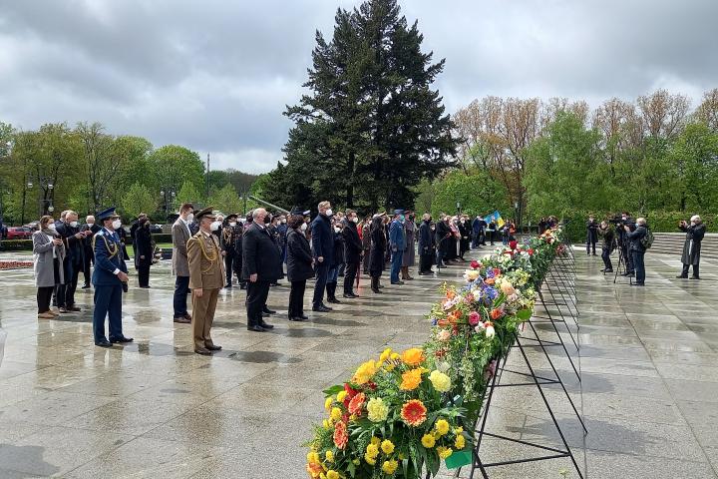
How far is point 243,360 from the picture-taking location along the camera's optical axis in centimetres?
757

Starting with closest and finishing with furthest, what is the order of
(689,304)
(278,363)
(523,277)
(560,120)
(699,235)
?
(523,277)
(278,363)
(689,304)
(699,235)
(560,120)

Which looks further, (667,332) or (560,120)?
(560,120)

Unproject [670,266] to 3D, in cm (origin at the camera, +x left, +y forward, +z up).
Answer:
(-1272, 2403, -112)

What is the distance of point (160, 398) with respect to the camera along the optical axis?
592 centimetres

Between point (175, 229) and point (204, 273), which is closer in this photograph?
point (204, 273)

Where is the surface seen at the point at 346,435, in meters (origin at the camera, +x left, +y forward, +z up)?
(0.06, 2.65, -0.88)

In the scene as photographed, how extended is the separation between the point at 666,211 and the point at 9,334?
53.5 m

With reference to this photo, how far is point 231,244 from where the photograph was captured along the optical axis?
648 inches

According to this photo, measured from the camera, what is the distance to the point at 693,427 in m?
5.19

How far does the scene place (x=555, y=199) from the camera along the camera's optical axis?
5253cm

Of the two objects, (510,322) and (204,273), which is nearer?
(510,322)

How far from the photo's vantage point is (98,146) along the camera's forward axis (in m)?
65.1

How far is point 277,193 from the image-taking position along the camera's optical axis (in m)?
45.2

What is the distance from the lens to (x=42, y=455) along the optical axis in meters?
4.51

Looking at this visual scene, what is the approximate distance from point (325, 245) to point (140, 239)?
260 inches

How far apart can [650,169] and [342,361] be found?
177 ft

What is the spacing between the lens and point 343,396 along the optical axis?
110 inches

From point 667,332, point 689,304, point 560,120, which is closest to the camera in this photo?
point 667,332

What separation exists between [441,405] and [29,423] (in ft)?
13.8

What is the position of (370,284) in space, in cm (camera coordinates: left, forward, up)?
(-33, 1700, -131)

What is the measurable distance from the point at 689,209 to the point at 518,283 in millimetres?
56097

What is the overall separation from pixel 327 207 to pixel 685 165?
50.6 m
